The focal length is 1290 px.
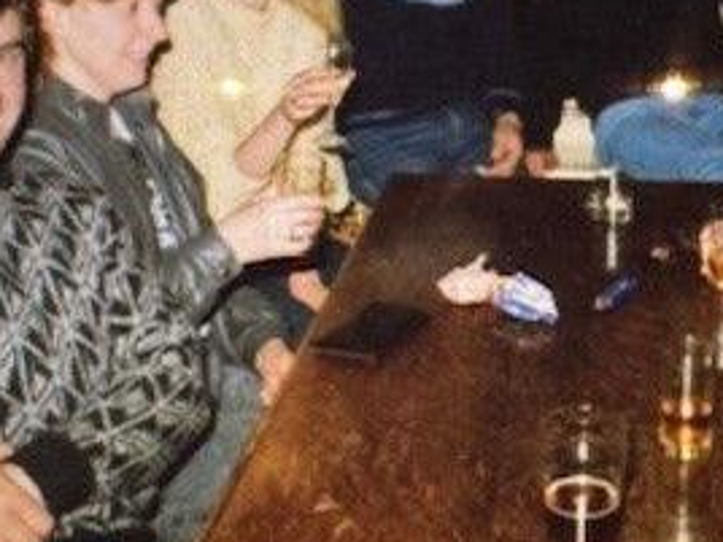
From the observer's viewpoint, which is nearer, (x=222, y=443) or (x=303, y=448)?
(x=303, y=448)

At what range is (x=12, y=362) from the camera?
2.19 meters

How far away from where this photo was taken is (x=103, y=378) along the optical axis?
2.28 metres

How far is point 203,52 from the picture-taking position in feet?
12.0

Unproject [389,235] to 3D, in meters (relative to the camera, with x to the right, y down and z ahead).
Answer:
(0.07, -0.08, 3.01)

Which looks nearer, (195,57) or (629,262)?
(629,262)

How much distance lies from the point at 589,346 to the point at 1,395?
1001 millimetres

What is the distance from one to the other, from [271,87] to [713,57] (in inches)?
64.1

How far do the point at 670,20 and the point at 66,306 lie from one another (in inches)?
108

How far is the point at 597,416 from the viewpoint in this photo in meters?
1.80

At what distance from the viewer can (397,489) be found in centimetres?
184

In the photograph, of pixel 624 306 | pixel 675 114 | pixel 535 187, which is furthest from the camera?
pixel 675 114

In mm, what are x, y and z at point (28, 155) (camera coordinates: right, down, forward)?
(-647, -229, 2592)

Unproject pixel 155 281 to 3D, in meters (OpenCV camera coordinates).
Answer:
(-0.38, 0.02, 2.43)

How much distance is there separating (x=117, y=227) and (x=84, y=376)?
0.28 m

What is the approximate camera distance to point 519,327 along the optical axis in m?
2.41

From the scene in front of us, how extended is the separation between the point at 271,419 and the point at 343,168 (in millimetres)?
2322

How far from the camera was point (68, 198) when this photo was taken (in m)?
2.33

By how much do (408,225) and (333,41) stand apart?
40.3 inches

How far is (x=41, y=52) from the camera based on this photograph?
2.73 metres

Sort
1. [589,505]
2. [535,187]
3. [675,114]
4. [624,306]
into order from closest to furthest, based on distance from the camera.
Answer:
[589,505] → [624,306] → [535,187] → [675,114]

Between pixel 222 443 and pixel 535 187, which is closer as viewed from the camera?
pixel 222 443

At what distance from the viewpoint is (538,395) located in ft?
6.96
